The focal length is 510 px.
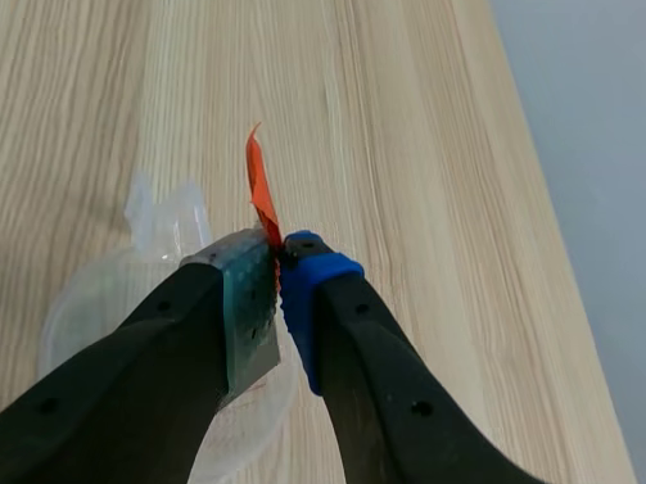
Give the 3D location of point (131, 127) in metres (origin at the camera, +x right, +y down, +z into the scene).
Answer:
(-0.118, -0.071, 0.310)

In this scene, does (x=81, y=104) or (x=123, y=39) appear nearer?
(x=81, y=104)

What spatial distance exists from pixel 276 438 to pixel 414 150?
0.260m

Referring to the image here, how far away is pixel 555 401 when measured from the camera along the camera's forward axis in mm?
389

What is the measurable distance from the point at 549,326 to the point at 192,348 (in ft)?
1.301

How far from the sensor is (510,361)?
0.382 meters

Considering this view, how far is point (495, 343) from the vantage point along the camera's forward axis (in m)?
0.382

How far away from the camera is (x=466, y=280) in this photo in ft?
1.293

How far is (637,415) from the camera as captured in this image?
3.350ft

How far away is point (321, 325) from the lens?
0.100 metres

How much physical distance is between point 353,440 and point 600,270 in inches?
34.99

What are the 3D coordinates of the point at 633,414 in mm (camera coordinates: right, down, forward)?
(641, 355, 1023)

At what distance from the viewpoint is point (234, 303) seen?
10.7 cm

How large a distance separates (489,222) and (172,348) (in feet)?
1.292

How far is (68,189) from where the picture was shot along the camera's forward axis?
27.7 centimetres

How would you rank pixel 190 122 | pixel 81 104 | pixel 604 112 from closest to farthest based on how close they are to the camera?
pixel 81 104 → pixel 190 122 → pixel 604 112

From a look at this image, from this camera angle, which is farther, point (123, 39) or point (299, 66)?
point (299, 66)

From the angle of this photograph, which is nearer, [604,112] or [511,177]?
[511,177]

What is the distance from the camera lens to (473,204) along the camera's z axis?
17.10 inches

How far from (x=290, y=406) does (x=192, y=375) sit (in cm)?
20.7

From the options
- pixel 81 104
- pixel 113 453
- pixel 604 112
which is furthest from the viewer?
pixel 604 112

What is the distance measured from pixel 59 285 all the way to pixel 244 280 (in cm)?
18.6

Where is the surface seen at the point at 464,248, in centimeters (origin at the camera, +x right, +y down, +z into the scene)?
(11.5, 0.5, 40.8)
